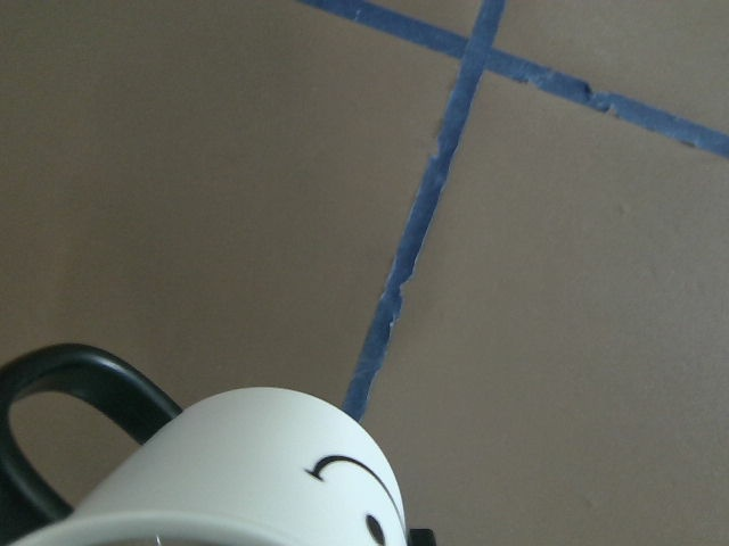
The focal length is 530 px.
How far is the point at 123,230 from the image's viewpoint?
8.57 inches

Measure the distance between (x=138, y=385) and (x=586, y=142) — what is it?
0.644 ft

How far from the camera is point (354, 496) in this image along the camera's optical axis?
9.8 cm

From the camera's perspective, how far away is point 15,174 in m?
0.22

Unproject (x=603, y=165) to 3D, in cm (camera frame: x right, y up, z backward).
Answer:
(10.1, 4.7, -22.4)

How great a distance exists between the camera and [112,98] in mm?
217

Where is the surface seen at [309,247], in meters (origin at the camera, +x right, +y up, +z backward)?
(-0.023, 0.012, -0.220)

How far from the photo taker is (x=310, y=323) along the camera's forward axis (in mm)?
221

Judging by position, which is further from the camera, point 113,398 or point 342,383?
point 342,383

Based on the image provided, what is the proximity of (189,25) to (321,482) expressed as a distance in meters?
0.20

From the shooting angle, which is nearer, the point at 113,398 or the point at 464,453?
the point at 113,398

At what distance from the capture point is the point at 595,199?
0.734 ft

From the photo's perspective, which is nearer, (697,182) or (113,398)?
(113,398)

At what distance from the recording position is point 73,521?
75 mm

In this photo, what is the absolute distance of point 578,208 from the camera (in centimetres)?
22.4

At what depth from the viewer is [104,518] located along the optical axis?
0.07 meters

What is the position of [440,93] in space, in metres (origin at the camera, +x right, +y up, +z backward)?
(0.032, 0.076, -0.222)

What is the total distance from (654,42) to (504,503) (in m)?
0.21

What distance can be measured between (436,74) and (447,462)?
163mm

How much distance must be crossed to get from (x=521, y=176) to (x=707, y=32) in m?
0.10

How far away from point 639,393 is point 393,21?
18.9 cm
